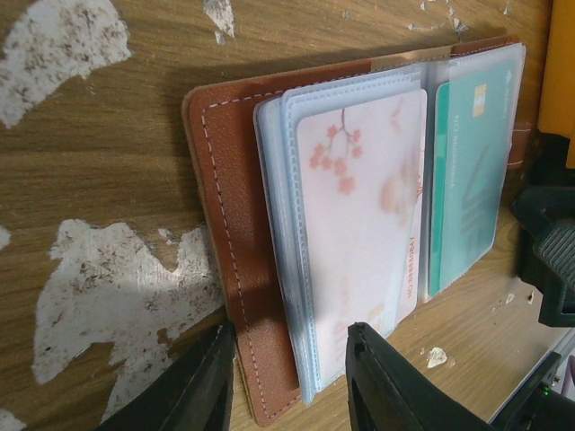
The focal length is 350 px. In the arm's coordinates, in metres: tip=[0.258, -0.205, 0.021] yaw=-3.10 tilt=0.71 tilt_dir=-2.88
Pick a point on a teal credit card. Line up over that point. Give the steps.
Teal credit card: pixel (476, 103)
Going straight down, the gripper lands at: (272, 333)
Gap right in the picture ~ 0.086 m
Gap up in the picture ~ 0.062 m
Picture right, in the arm's axes = (cos(yaw), sin(yaw)) = (cos(-3.10), sin(-3.10)) = (-0.999, -0.042)
Picture up, in the arm's axes = (-sin(yaw), cos(yaw)) = (0.042, -0.999)
Move = gap right * picture right + gap up * picture up = 0.086 * (-0.999, -0.042) + 0.062 * (0.042, -0.999) = (-0.083, -0.066) m
Goal = tip + move = (0.258, -0.205) + (-0.083, -0.066) = (0.175, -0.271) m
Distance to move = sqrt((-0.083)**2 + (-0.066)**2) = 0.106 m
Already lined up (within 0.02 m)? 0.106 >= 0.02, so no
